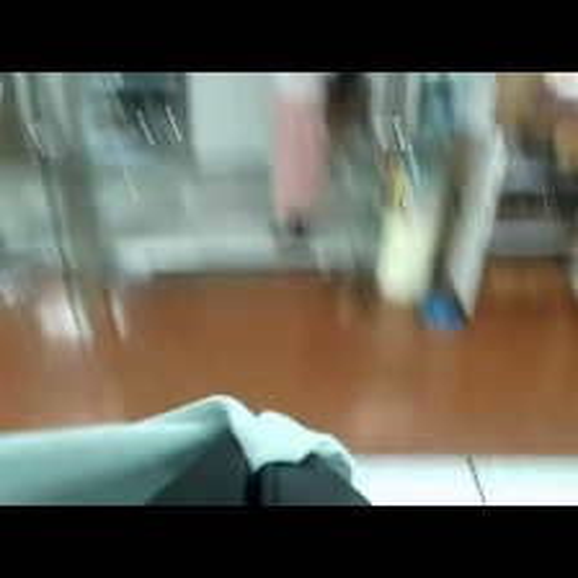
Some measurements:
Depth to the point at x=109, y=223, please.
Approximately 1060 millimetres.

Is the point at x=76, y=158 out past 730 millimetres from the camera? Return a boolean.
True

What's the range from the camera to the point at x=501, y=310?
The depth is 1009 millimetres.

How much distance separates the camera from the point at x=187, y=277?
I'd say 1119 millimetres.

